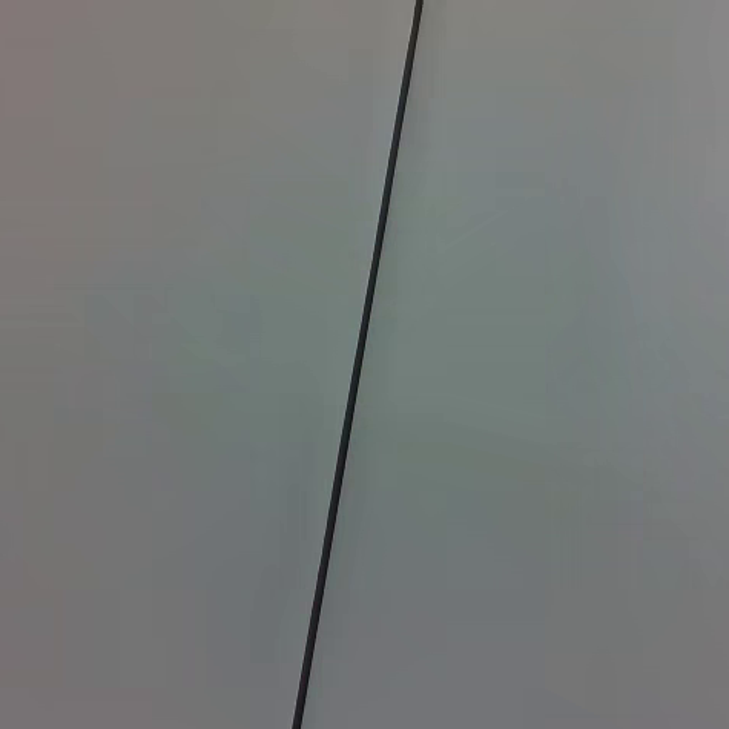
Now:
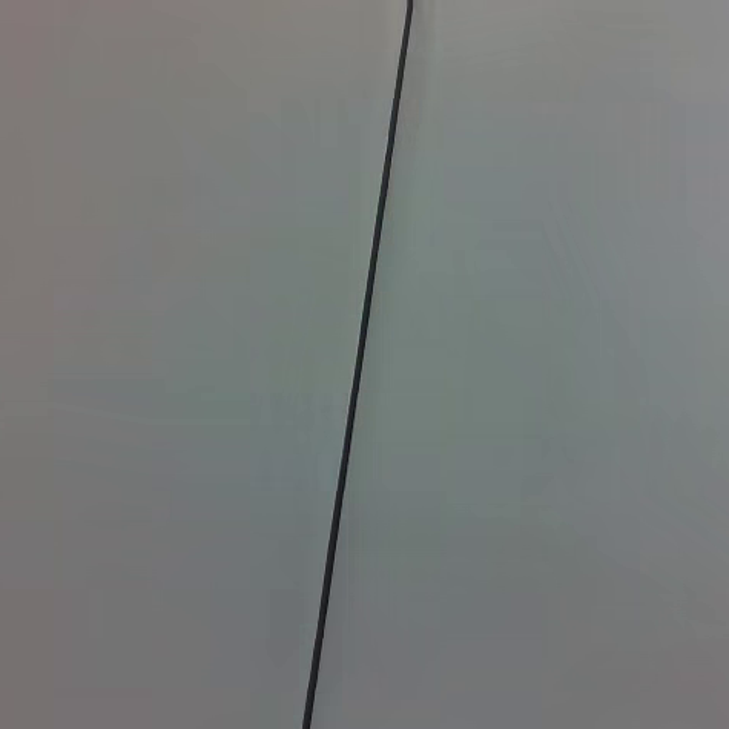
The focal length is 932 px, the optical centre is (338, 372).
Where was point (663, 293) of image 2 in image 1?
[719, 191]
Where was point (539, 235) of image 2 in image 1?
[581, 124]
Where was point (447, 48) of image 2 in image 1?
out of view
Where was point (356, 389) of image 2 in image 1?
[369, 290]
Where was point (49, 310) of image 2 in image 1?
[25, 186]
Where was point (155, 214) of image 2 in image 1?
[147, 83]
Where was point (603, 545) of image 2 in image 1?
[642, 468]
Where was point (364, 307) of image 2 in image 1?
[381, 200]
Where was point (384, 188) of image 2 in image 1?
[407, 67]
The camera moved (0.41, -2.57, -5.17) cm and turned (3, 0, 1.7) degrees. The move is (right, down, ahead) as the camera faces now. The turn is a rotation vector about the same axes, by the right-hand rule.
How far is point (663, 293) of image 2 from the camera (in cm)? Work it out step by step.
In image 1: (719, 191)
Lens distortion: small
Corrected for the turn = (719, 191) rotated by (-3, 0, -1.7) degrees = (711, 230)
Disparity in y = 230 − 293 = -63 px
Pixels from centre = 230 − 372 = -142 px
Depth = (focal length × move down − pixels from centre × move ahead) / disparity = (932 × (-2.57) − (-142) × (-5.17)) / (-63) = (-2395.24 − 734.14) / (-63) = -3129.38 / (-63) = 49.7 cm
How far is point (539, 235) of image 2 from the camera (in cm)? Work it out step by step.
In image 1: (581, 124)
Lens distortion: small
Corrected for the turn = (581, 124) rotated by (-3, 0, -1.7) degrees = (571, 169)
Disparity in y = 169 − 235 = -66 px
Pixels from centre = 169 − 372 = -203 px
Depth = (focal length × move down − pixels from centre × move ahead) / disparity = (932 × (-2.57) − (-203) × (-5.17)) / (-66) = (-2395.24 − 1049.51) / (-66) = -3444.75 / (-66) = 52.2 cm
